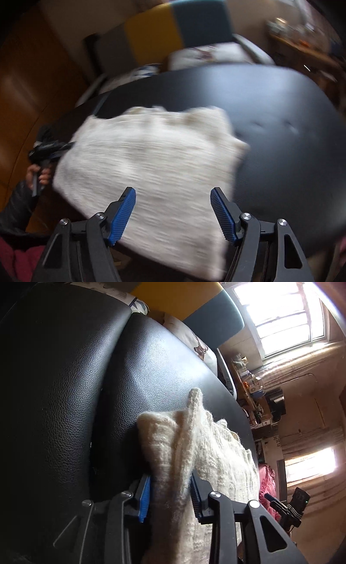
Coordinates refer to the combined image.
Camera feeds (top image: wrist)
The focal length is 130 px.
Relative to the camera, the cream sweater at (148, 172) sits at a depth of 21.7 cm.
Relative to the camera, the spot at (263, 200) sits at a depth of 15.9 cm.
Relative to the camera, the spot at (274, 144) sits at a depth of 20.5 cm.
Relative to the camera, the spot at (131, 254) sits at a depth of 15.5 cm.
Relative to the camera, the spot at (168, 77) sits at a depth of 47.8 cm.
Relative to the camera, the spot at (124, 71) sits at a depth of 104.8 cm.
